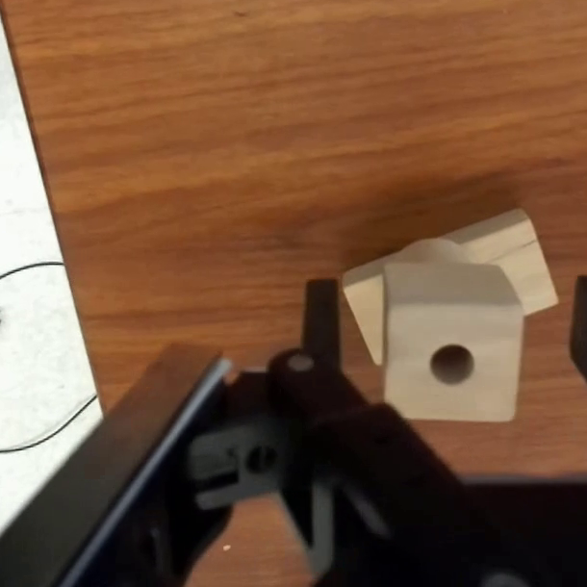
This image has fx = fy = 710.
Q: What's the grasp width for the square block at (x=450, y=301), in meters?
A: 0.03 m
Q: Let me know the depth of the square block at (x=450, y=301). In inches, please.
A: 6 in
